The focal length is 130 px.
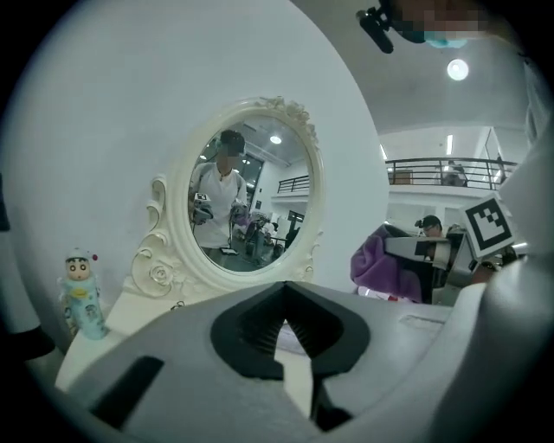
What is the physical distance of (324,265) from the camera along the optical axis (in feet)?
2.107

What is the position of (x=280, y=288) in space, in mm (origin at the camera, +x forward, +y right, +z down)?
(96, 0, 54)

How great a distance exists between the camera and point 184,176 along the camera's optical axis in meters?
0.276

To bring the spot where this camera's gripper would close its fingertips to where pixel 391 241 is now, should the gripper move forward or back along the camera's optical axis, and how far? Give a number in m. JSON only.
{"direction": "forward", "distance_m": 0.056}

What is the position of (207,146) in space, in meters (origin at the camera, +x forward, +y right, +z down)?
(0.314, -0.207, -0.209)

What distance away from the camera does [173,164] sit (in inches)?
9.85

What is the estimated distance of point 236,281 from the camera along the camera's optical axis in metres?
0.398

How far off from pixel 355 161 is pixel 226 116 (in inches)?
31.27

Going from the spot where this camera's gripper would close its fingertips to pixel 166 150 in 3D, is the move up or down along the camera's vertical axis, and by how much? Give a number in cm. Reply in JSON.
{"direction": "up", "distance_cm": 22.1}

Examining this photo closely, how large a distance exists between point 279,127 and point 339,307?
0.553 m

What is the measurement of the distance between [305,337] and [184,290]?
377mm

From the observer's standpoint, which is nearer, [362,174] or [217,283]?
[217,283]

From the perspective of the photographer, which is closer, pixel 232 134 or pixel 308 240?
pixel 232 134

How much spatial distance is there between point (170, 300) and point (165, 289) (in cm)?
3.9

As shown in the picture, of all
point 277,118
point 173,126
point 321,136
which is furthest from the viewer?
point 321,136

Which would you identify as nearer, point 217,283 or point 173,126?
point 173,126

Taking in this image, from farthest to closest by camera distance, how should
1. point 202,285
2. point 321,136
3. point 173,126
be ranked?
point 321,136, point 202,285, point 173,126

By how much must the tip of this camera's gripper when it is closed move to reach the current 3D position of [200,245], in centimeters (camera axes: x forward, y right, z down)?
(23.6, -24.3, 2.0)

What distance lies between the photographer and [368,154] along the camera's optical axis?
0.912m

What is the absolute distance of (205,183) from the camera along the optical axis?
1.109 feet

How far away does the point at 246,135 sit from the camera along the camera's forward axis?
0.384m

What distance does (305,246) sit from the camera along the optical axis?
1.781 ft

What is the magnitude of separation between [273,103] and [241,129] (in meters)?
0.142

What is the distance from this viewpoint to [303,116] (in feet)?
1.357

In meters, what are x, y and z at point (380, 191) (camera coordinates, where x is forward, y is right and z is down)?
(1.202, 1.079, -0.311)

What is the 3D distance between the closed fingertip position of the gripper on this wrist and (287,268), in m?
0.420

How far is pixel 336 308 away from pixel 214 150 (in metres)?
0.434
